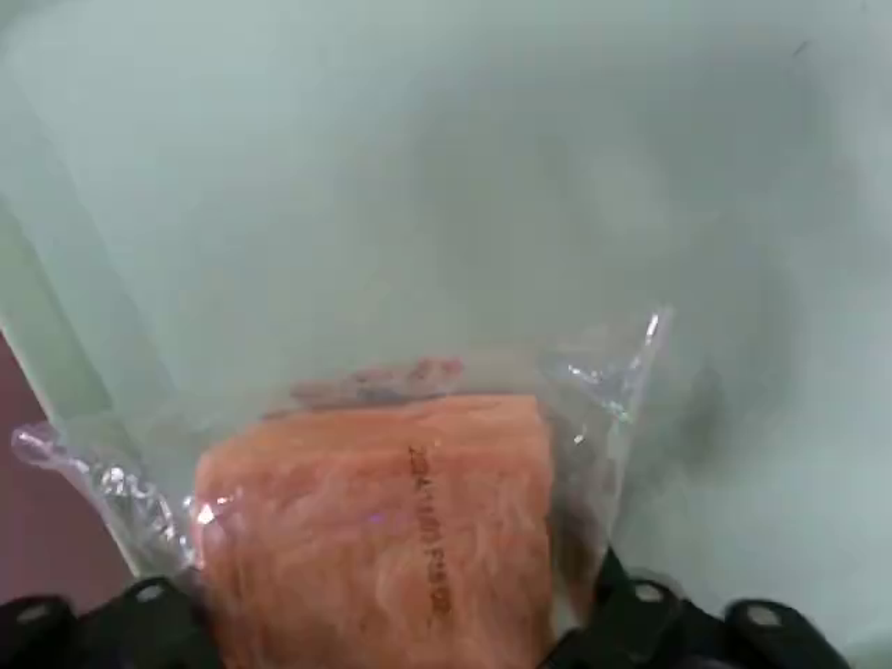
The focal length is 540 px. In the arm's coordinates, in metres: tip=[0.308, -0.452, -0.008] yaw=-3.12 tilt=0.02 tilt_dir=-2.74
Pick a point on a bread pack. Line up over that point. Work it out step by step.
Bread pack: at (383, 523)
Where the gripper would land: (419, 517)
Offset right in the picture ~ -0.004 m
Offset up in the picture ~ 0.022 m
Picture right, in the arm's axes = (cos(yaw), sin(yaw)) = (cos(-3.12), sin(-3.12)) = (-1.000, -0.022)
Picture up, in the arm's axes = (-sin(yaw), cos(yaw)) = (0.022, -1.000)
Move = offset right * picture right + offset up * picture up = -0.004 * (-1.000, -0.022) + 0.022 * (0.022, -1.000) = (0.004, -0.022) m
New position = tip + move = (0.308, -0.452) + (0.004, -0.022) = (0.312, -0.474) m
Length of the move = sqrt(0.004**2 + (-0.022)**2) = 0.022 m
Lined up before moving (within 0.02 m)? 0.022 >= 0.02, so no
